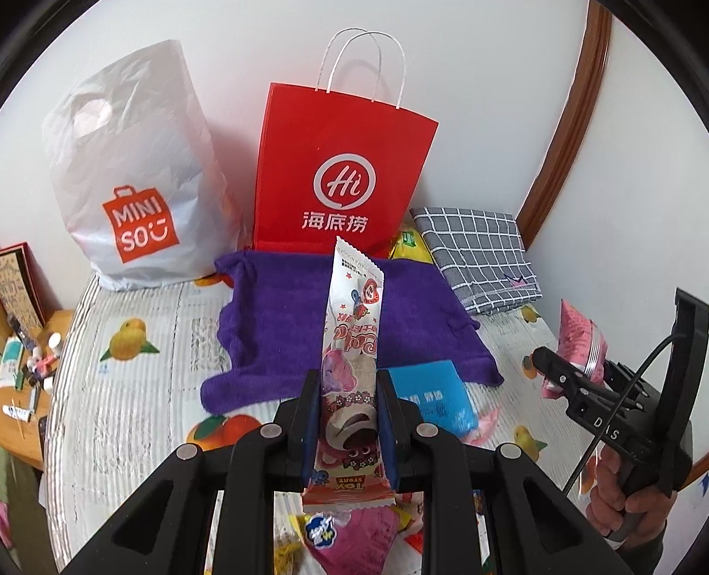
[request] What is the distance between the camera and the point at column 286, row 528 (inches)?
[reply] approx. 6.6 inches
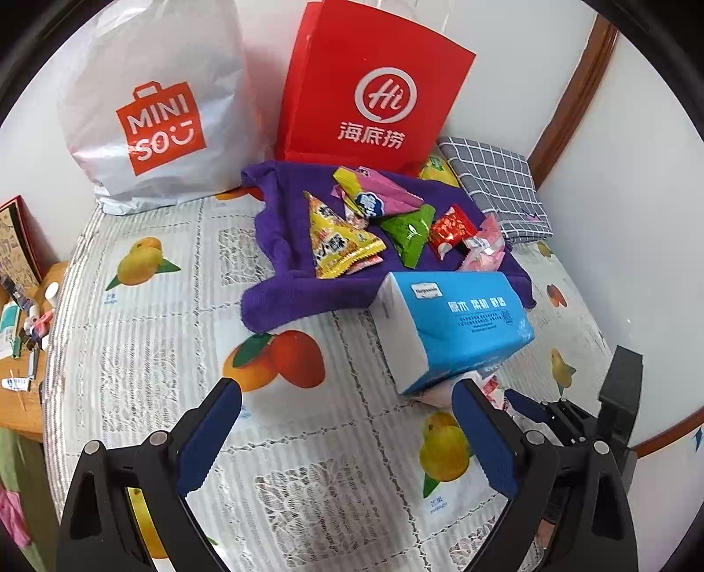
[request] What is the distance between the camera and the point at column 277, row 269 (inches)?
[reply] approx. 8.6 inches
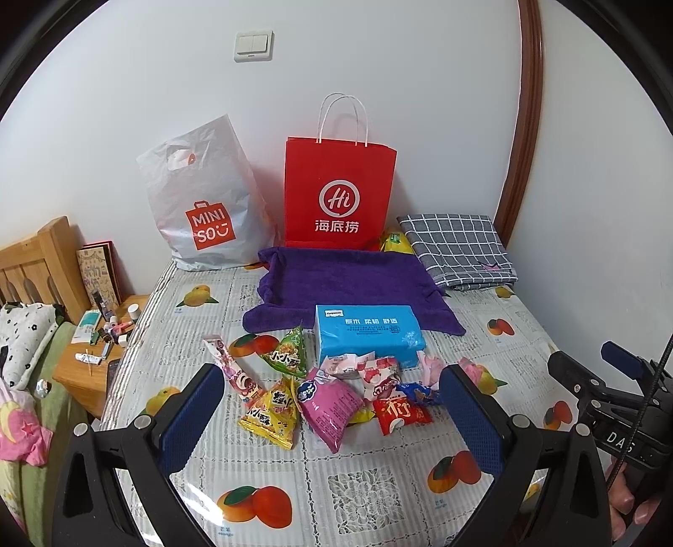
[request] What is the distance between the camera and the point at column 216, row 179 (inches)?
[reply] approx. 15.6 inches
